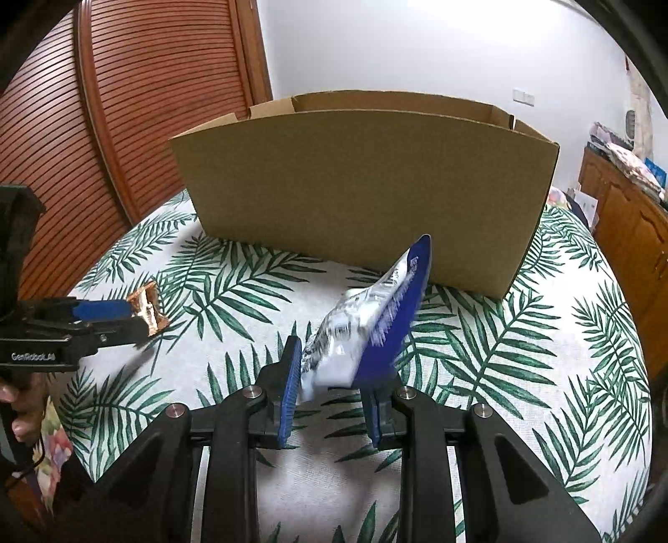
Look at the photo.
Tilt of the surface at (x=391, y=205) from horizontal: 87 degrees
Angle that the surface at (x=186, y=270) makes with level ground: 0 degrees
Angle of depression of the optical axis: 43 degrees
